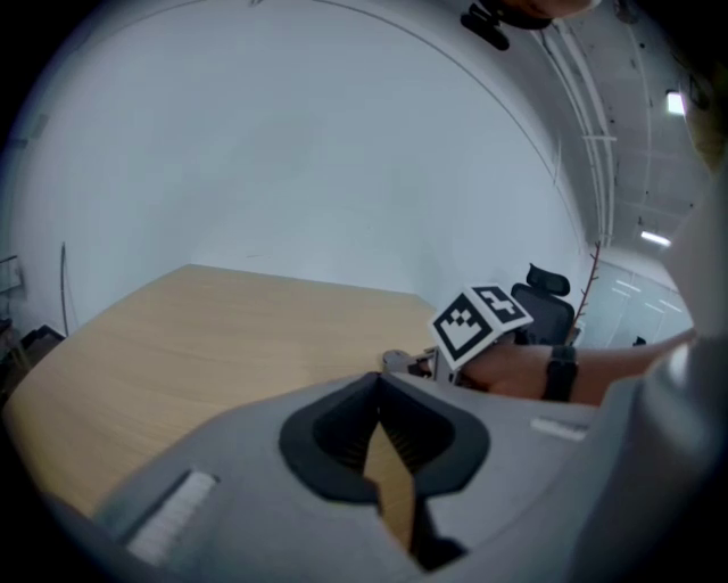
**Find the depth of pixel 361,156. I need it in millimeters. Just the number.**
546

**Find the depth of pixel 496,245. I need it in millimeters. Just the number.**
975

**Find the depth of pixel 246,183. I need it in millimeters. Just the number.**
451

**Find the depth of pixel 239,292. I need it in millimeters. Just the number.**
401

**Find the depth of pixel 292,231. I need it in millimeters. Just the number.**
565

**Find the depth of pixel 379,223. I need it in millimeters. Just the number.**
665

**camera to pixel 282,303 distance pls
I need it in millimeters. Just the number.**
423

